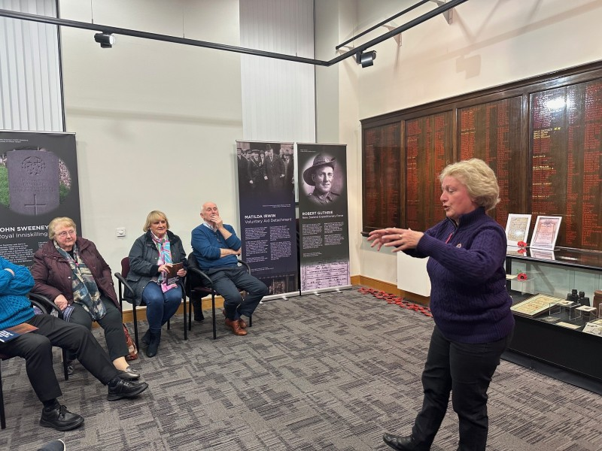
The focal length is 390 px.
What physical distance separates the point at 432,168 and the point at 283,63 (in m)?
2.67

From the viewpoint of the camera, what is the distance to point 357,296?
17.2 feet

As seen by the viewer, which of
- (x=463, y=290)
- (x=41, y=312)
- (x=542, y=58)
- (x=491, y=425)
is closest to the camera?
(x=463, y=290)

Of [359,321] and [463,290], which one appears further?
[359,321]

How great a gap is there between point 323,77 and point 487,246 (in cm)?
486

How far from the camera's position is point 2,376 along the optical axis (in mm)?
3184

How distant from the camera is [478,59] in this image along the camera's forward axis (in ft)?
13.3

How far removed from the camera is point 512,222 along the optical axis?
3.71 metres

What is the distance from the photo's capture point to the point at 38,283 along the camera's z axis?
2.98 m

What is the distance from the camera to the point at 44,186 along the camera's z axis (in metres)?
3.96

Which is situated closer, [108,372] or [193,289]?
[108,372]

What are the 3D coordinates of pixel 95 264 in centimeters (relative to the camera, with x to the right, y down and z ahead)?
(-173, 33, 330)

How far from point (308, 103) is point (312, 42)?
0.95 meters

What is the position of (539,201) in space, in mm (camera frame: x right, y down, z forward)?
(2173, -223, 3568)

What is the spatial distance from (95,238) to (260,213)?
1.90 meters

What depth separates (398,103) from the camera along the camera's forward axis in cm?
502

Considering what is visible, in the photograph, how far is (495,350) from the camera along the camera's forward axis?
1572mm

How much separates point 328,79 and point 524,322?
4138mm

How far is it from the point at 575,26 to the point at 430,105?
1.54 meters

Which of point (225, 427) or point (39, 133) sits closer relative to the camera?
point (225, 427)

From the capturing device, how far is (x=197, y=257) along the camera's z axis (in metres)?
4.07

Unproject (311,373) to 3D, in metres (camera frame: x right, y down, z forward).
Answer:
(0.08, 1.16, 3.06)

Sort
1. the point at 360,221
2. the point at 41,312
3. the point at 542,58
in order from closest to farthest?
the point at 41,312 → the point at 542,58 → the point at 360,221
